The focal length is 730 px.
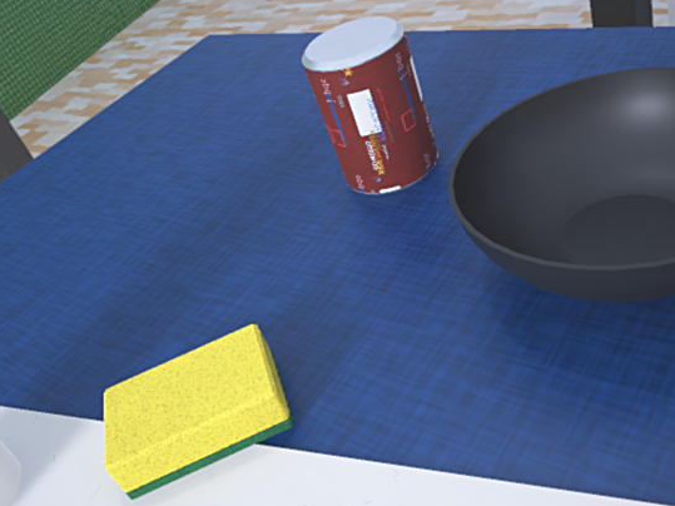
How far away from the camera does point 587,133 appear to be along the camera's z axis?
0.471 meters

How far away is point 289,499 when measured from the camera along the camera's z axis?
359 millimetres

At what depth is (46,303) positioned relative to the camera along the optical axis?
0.576m

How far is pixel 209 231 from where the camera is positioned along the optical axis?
22.97 inches

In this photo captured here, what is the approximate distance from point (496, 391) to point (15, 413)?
310 millimetres

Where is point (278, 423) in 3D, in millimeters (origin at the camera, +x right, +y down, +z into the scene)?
(-31, 91, 391)

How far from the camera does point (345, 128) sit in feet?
1.679

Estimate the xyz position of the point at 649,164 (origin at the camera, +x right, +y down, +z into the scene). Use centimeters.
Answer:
(19.6, -5.5, 45.5)

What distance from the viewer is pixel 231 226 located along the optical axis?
0.579m

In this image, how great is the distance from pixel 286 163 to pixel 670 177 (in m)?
0.312

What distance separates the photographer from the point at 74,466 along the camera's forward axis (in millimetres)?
424

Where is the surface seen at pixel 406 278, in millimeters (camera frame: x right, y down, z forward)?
(44, 16, 462)

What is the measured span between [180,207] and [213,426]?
29.1 centimetres

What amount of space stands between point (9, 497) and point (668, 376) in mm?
357

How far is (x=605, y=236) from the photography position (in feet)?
1.405

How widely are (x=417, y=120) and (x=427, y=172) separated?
0.136 feet

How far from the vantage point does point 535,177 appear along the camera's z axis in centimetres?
46.8
